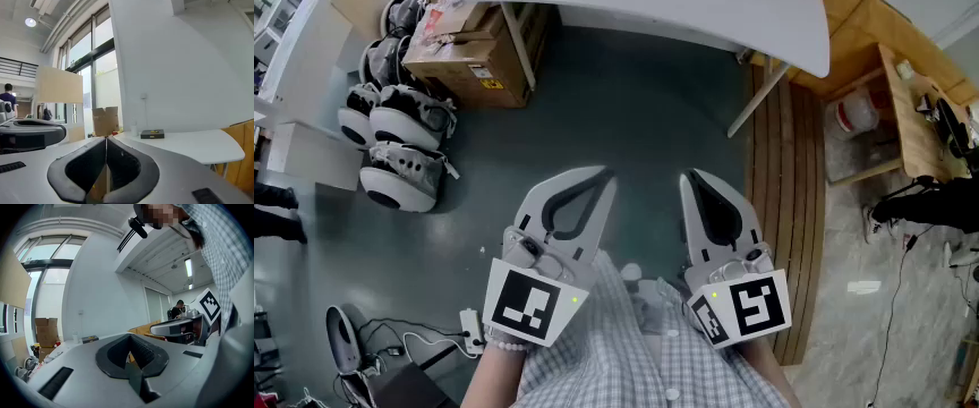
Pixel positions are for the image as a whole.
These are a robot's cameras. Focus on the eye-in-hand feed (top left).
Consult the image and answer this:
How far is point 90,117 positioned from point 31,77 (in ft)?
13.69

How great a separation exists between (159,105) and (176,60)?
0.62m

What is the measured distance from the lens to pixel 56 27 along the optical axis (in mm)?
2536

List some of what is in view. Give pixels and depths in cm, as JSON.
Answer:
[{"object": "notebook", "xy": [153, 134], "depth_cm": 92.6}]

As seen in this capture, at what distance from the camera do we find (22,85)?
2.63 m

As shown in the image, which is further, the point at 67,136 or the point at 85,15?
the point at 85,15

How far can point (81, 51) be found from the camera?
8.562 feet

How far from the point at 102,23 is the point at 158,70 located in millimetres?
2510

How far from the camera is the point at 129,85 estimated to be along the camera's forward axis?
56.25 inches

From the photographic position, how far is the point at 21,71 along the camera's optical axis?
8.131 ft

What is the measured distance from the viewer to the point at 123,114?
1.45 meters

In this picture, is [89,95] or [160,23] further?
[89,95]

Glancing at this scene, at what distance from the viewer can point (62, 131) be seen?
0.384 feet

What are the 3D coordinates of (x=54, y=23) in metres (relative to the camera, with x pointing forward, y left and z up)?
(2.627, 3.364, 3.865)

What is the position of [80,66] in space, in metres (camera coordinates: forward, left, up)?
(2.516, 1.445, 1.140)

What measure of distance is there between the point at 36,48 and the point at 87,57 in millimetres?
4217

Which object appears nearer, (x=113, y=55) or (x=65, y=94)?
(x=65, y=94)

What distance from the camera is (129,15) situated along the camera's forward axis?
1381 mm
